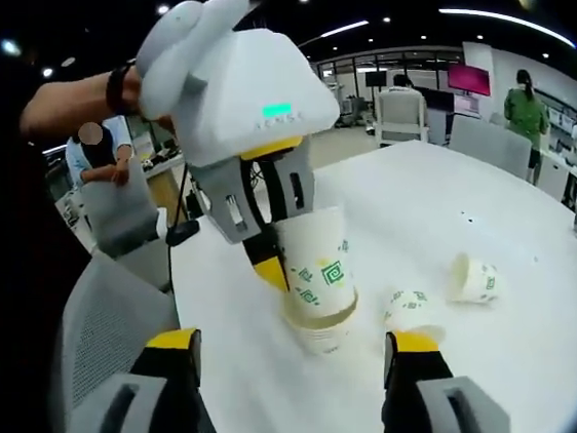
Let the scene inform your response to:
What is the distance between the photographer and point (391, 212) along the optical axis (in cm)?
44.3

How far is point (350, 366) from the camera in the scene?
0.198m

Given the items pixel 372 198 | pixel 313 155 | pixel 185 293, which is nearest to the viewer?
pixel 185 293

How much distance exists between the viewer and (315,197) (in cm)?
55.7

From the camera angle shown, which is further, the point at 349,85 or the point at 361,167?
the point at 349,85

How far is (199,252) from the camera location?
438 mm

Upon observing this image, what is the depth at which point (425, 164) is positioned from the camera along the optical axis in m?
0.661

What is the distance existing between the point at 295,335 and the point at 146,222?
1.110m

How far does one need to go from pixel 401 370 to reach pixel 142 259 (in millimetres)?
1191

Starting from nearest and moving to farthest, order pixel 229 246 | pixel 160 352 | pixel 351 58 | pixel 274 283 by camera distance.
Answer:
1. pixel 160 352
2. pixel 274 283
3. pixel 229 246
4. pixel 351 58

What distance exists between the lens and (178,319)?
307 mm

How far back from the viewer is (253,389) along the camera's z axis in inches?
7.47

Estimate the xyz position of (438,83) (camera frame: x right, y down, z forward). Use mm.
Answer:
(3359, -3087, 3312)

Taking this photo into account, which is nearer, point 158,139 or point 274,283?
point 274,283

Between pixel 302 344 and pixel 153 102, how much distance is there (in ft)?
0.907

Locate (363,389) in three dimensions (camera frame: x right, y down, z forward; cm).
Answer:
(8.2, 18.8, 16.9)

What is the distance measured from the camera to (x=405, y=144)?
0.907 meters

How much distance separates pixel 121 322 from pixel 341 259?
30.6cm

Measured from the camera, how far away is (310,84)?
0.071 m

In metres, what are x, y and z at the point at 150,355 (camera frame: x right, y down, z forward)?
(-0.061, 0.060, 0.066)

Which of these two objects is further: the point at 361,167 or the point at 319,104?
the point at 361,167

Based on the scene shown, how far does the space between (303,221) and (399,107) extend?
1926mm

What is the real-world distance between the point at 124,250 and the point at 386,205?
1.313 m
